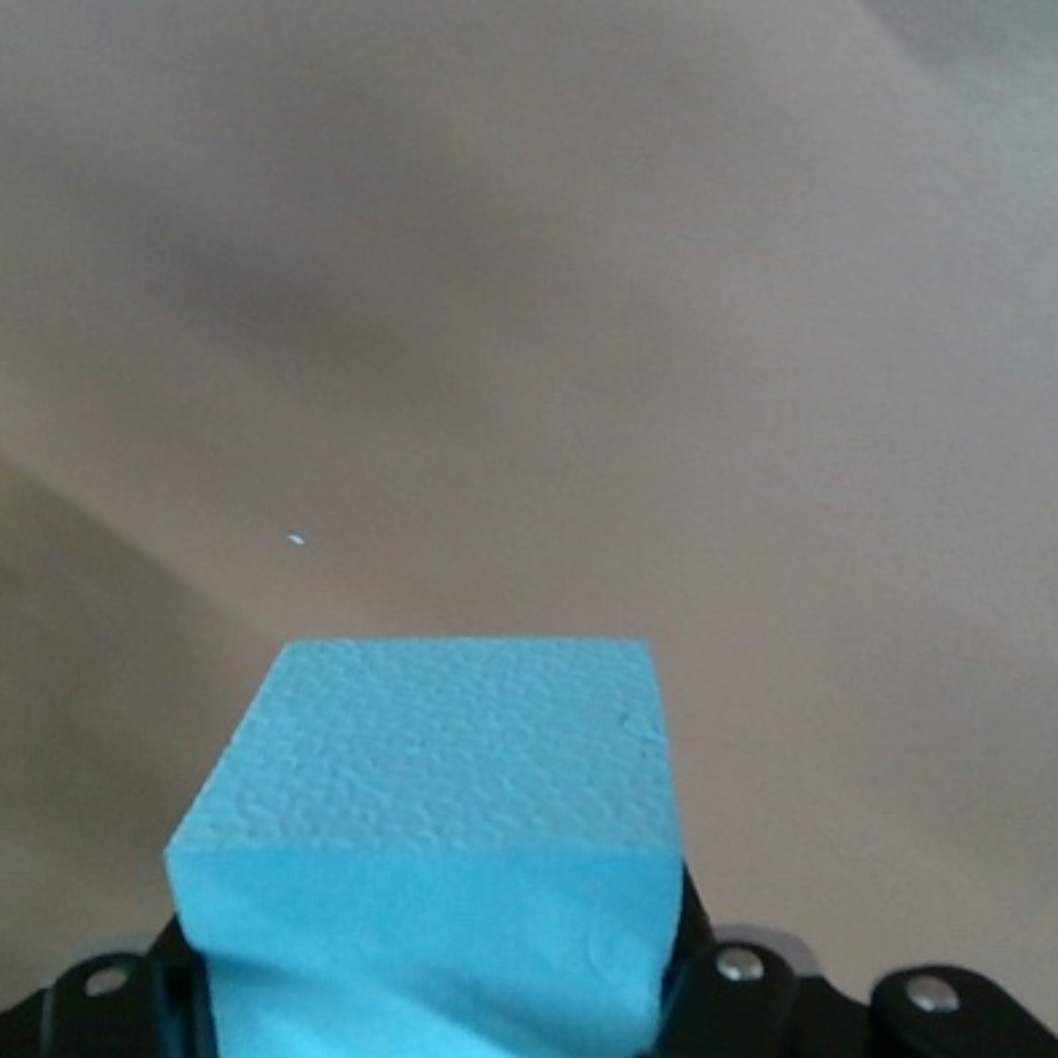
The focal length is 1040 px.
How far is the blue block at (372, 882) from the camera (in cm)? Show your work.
Real size ≈ 6.1 cm
Opposite edges: (172, 882), (678, 882)
Size in pixels = 678 - 172 = 506 px
Depth = focal length × real size / size in pixels = 1040 × 6.1 / 506 = 12.5 cm
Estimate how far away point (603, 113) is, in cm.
35.4
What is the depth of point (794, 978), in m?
0.111
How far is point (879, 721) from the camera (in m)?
0.418
